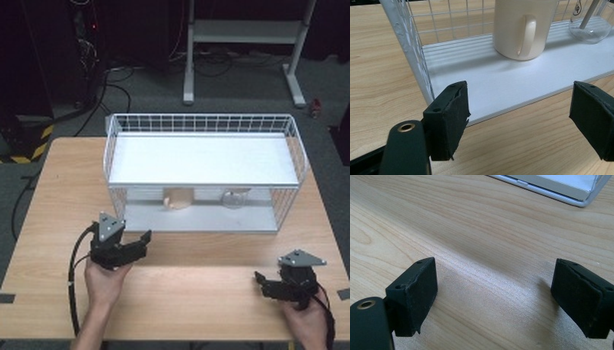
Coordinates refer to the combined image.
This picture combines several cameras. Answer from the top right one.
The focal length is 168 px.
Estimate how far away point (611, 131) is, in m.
0.068
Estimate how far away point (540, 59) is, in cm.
26.1
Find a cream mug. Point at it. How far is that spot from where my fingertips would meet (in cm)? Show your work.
Where the fingertips would meet: pixel (517, 94), depth ≈ 11.4 cm
Cream mug: pixel (525, 23), depth ≈ 18.3 cm
Forward = object depth − fingertip depth = 18.3 − 11.4 = 6.9 cm
Right of the fingertips ≈ 1.5 cm
Down from the fingertips ≈ -7.3 cm
Straight-line distance = √(forward² + right² + down²) = √(6.9² + 1.5² + (-7.3)²) = 10.2 cm
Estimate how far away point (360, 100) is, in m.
0.202
